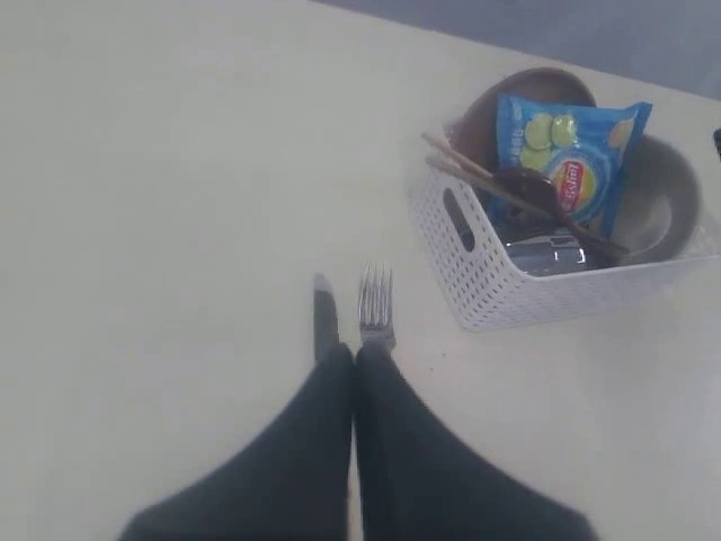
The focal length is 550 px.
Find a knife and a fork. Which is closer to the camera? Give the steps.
Knife: pixel (327, 338), depth ≈ 38.6 cm
Fork: pixel (376, 282), depth ≈ 43.0 cm
Compare the depths: 38.6 < 43.0
Closer to the camera: knife
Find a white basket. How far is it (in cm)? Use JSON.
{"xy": [489, 293], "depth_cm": 37.3}
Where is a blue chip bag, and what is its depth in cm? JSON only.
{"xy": [577, 145], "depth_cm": 41.7}
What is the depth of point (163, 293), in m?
0.37
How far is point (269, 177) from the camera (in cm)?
45.8
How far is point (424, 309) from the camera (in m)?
0.43
